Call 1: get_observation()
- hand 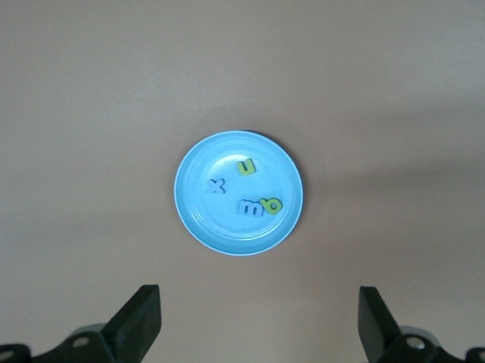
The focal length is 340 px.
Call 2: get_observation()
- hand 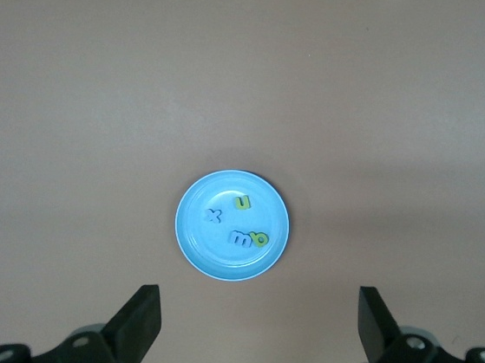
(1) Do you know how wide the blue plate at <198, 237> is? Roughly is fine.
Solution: around 202 mm
